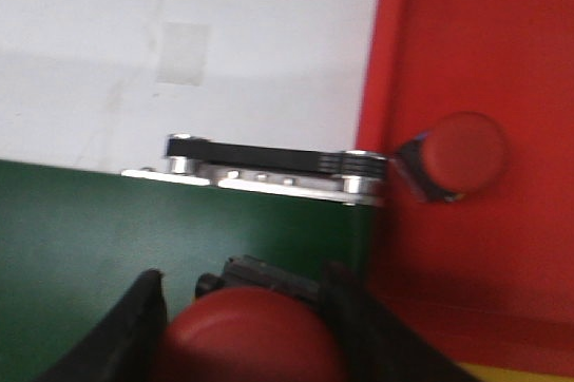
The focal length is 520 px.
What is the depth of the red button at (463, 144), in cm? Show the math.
Physical size: about 3.7 cm
Edges: (463, 112), (463, 192)
Size in the image = 192 - 112 = 80 px
Depth = focal length * physical size / size in the image = 520 * 3.7 / 80 = 24.1 cm
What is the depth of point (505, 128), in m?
0.313
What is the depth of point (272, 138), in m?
0.328
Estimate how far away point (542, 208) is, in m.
0.305
